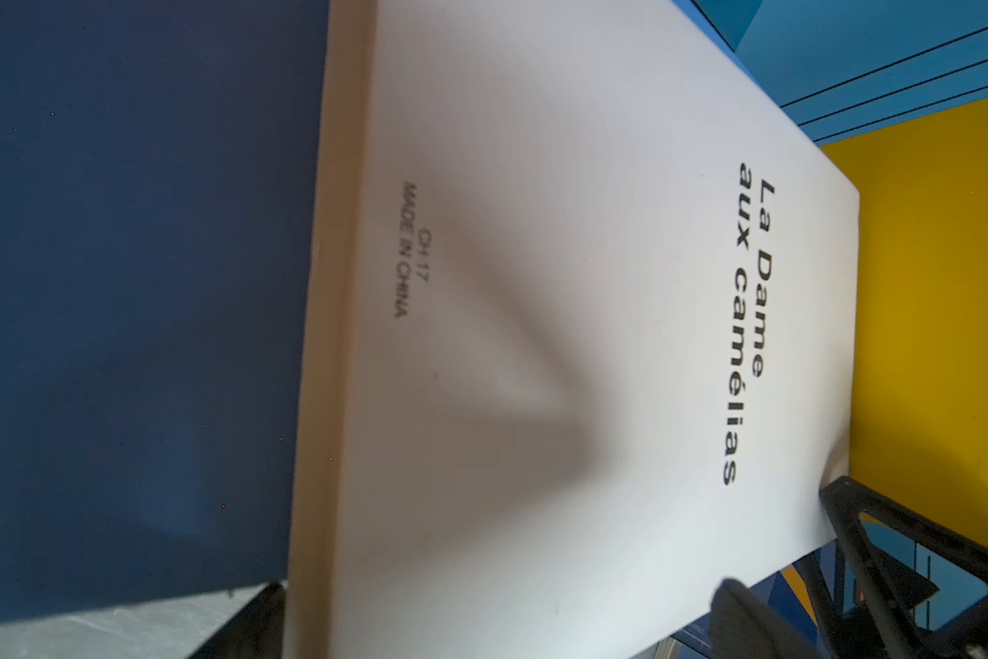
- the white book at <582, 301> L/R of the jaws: right
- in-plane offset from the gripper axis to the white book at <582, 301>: 2.0 cm right, 4.8 cm up
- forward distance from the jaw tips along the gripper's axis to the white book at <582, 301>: 4.0 cm
